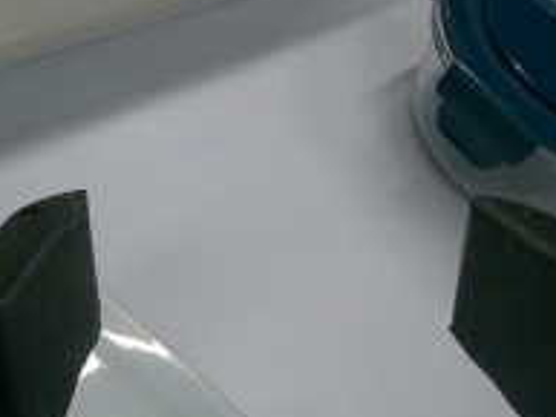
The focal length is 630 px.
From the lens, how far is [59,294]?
0.090m

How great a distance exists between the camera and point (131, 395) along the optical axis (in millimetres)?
213

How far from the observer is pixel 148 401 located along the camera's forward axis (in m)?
0.214

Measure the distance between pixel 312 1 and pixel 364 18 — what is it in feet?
0.108

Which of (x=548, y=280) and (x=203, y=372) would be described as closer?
(x=548, y=280)

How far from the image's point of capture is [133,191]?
0.869 feet

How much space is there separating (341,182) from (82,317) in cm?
21.5

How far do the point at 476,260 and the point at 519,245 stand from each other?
0.51 inches

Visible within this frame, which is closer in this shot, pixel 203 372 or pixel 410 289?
pixel 203 372

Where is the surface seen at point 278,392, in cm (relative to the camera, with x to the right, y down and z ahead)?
(0.0, 6.9, 23.1)

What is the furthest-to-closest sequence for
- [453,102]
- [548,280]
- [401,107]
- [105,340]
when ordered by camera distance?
[401,107] → [453,102] → [105,340] → [548,280]

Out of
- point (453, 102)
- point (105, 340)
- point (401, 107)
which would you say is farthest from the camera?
point (401, 107)

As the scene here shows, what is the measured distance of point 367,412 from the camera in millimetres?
238

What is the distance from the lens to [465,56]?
0.269 meters

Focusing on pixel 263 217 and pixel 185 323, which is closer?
pixel 185 323

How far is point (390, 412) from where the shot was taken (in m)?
0.241

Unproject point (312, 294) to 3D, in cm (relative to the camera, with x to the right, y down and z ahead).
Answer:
(1.4, 3.7, 26.2)

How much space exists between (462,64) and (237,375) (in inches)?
6.12

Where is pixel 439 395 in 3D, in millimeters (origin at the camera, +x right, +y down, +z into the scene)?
(65, 76, 252)

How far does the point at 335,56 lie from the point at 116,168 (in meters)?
0.151

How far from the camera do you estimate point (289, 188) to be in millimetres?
292

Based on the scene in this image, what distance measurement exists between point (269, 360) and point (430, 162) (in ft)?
0.486

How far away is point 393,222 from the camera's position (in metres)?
0.299
